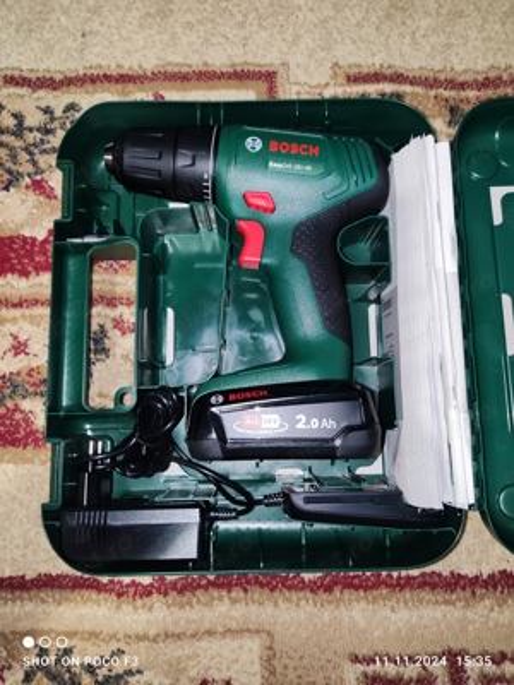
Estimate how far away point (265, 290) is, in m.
0.291
